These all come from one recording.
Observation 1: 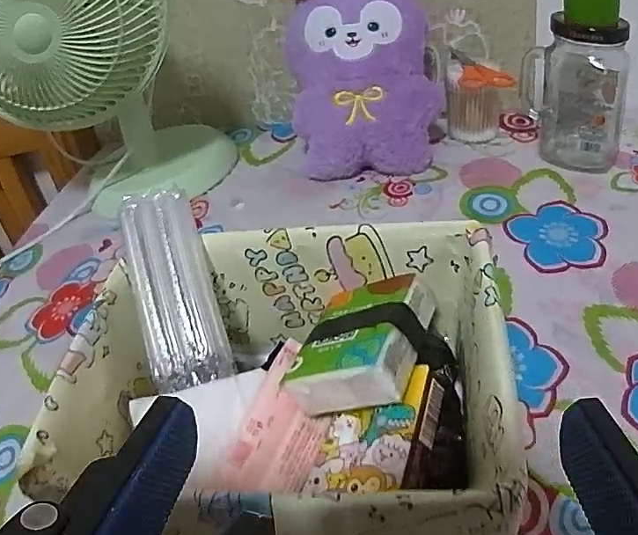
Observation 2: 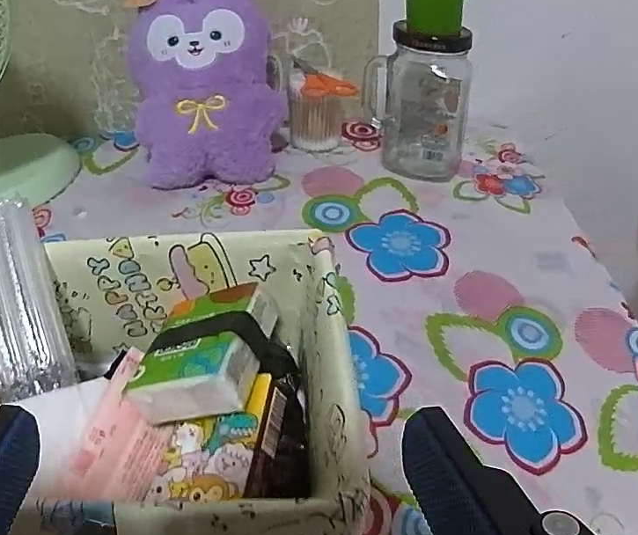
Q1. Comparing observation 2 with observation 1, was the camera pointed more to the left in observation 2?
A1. no

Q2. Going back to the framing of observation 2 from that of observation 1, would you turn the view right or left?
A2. right

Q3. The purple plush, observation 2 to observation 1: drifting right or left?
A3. right

